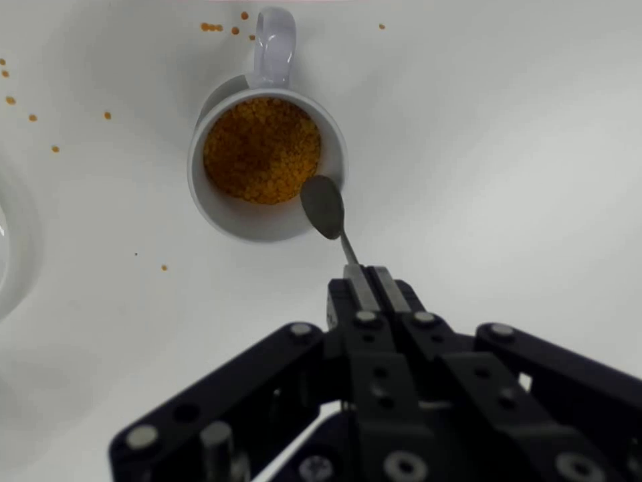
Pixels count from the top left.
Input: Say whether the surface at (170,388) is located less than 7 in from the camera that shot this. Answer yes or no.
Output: No.
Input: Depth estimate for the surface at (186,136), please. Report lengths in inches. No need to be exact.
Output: 13 in.
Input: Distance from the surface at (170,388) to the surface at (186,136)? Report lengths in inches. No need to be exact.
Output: 9 in.
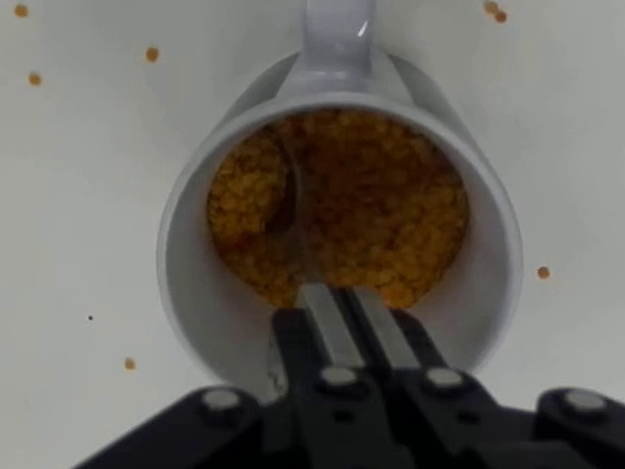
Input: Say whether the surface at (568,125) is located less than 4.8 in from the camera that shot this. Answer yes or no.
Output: No.
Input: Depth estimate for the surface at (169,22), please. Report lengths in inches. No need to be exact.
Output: 12 in.
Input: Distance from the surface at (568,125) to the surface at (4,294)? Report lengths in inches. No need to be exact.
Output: 8 in.
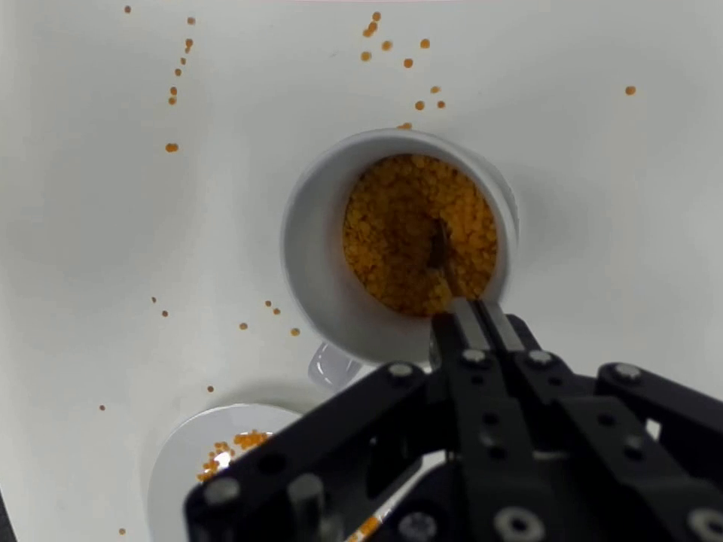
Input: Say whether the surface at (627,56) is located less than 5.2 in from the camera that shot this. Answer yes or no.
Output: No.
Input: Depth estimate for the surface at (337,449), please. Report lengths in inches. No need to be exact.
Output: 4 in.
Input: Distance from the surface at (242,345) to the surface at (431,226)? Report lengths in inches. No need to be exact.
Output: 6 in.
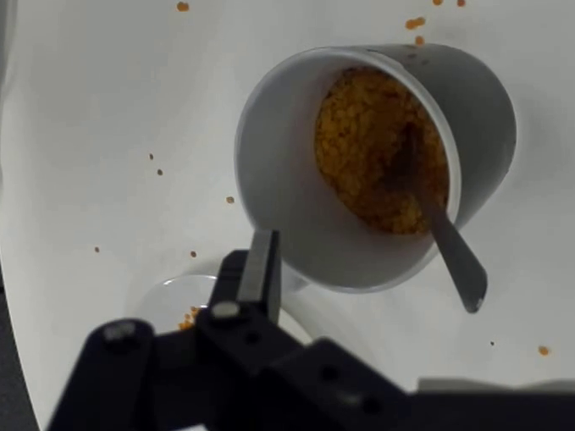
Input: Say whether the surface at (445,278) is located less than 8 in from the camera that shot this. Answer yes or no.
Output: No.
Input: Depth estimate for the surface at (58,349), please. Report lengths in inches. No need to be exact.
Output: 20 in.
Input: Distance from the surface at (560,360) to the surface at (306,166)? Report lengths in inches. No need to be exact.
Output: 6 in.
